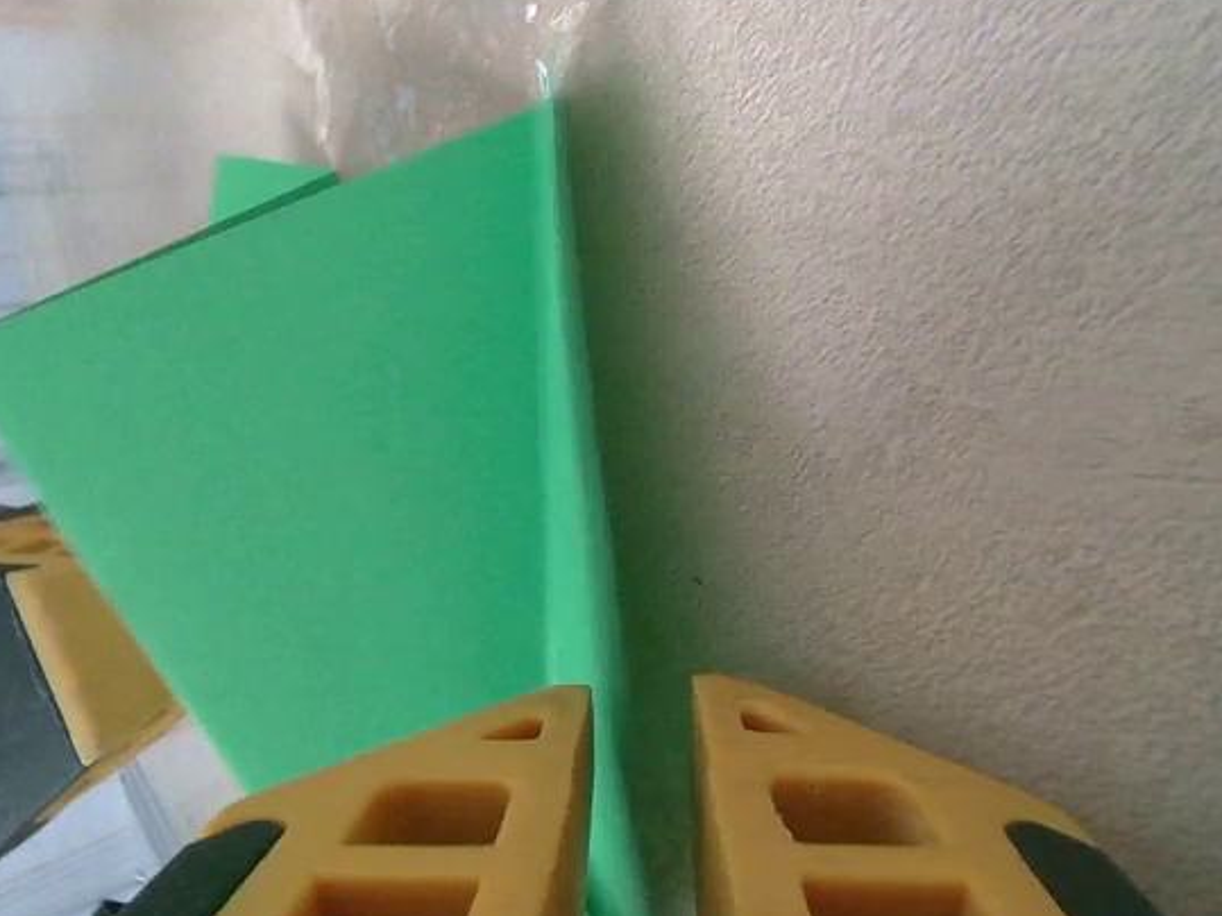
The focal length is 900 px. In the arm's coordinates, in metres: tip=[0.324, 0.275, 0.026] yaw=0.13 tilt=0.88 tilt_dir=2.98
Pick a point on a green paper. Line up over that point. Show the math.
Green paper: at (304, 436)
Spot straight below the gripper: (743, 671)
Error right in the image ≈ -0.048 m
Error up in the image ≈ 0.023 m
Image right, in the arm's axes = (cos(yaw), sin(yaw)) = (cos(0.13), sin(0.13)) = (0.992, 0.130)
Image up, in the arm's axes = (-sin(yaw), cos(yaw)) = (-0.130, 0.992)
Move = error right * image right + error up * image up = -0.048 * (0.992, 0.130) + 0.023 * (-0.130, 0.992) = (-0.051, 0.017) m
Goal = tip + move = (0.324, 0.275) + (-0.051, 0.017) = (0.273, 0.292) m
Distance to move = sqrt((-0.051)^2 + 0.017^2) = 0.054 m
Lined up before the move (within 0.02 m)? 0.054 >= 0.02, so no
